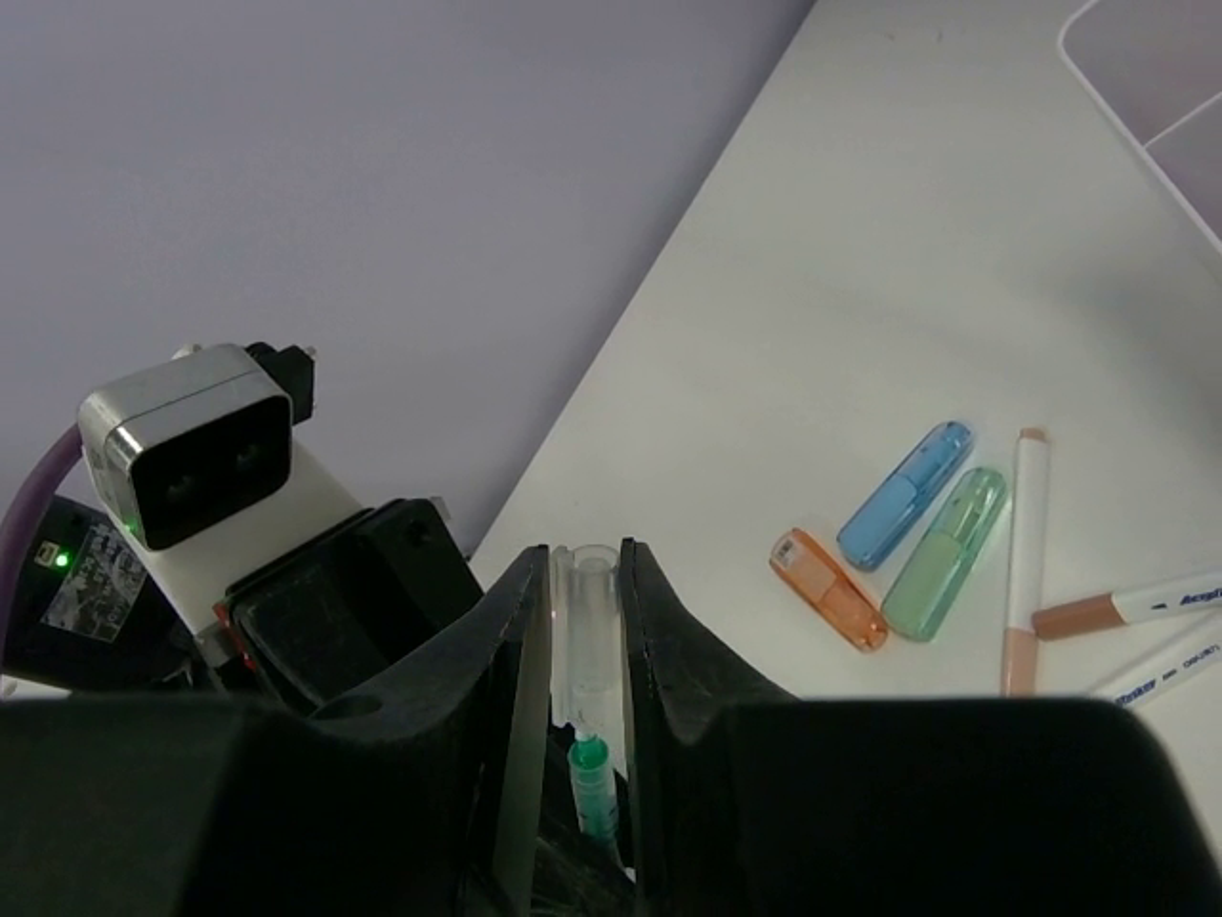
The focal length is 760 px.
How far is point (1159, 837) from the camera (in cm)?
3.1
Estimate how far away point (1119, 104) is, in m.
0.251
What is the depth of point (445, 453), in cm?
71.8
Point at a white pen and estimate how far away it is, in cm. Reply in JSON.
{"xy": [1024, 591], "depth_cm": 31.2}
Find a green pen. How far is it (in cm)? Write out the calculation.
Position in the image: (927, 587)
Opposite edges: (900, 634), (992, 471)
Size in the image = √((992 - 900)² + (634 - 471)²) = 187 px
True size ≈ 8.6 cm
Distance from the camera = focal length · true size / size in the image = 760 · 8.6 / 187 = 35.0 cm
